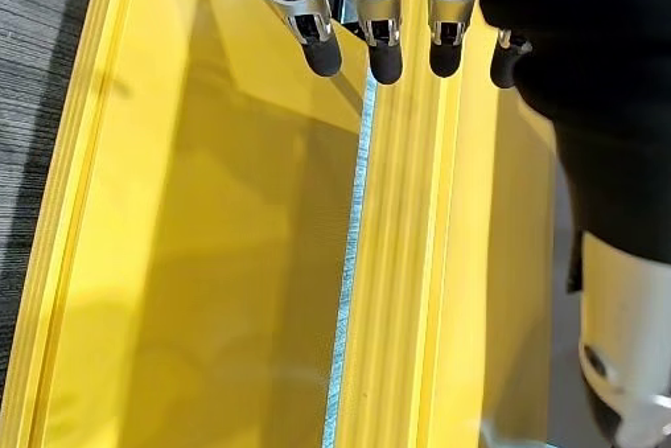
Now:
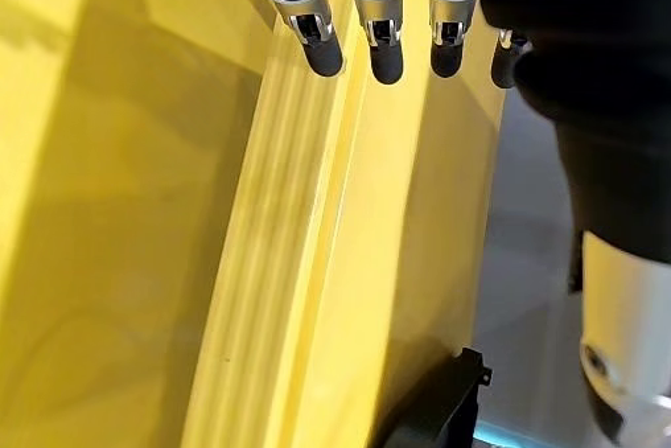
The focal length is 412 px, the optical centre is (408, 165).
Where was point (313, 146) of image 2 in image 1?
[419, 205]
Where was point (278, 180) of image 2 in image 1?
[390, 236]
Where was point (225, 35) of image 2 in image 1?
[295, 92]
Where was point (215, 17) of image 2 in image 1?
[286, 78]
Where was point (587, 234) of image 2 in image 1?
on the gripper
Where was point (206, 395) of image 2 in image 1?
[350, 424]
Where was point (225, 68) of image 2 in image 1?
[297, 121]
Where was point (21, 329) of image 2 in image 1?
[149, 372]
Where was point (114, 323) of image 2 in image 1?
[221, 361]
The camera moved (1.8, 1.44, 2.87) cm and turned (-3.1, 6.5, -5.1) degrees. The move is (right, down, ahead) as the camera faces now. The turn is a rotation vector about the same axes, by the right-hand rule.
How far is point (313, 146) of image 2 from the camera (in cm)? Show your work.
Same point in image 1: (419, 205)
Lens distortion: small
Without the rotation = (419, 205) rotated by (3.1, -6.5, 5.1) degrees = (370, 181)
Parallax in x = 370 − 313 = 57 px
Pixels from centre = 370 − 408 = -38 px
Depth = (focal length × move right − pixels from centre × move ahead) ÷ parallax = (412 × 1.8 − (-38) × 2.87) ÷ 57 = (741.6 − (-109.06)) ÷ 57 = 850.66 ÷ 57 = 14.9 cm
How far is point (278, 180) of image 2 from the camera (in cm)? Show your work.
Same point in image 1: (390, 236)
Lens distortion: small
Without the rotation = (390, 236) rotated by (3.1, -6.5, 5.1) degrees = (338, 210)
Parallax in x = 338 − 278 = 60 px
Pixels from centre = 338 − 408 = -70 px
Depth = (focal length × move right − pixels from centre × move ahead) ÷ parallax = (412 × 1.8 − (-70) × 2.87) ÷ 60 = (741.6 − (-200.9)) ÷ 60 = 942.5 ÷ 60 = 15.7 cm
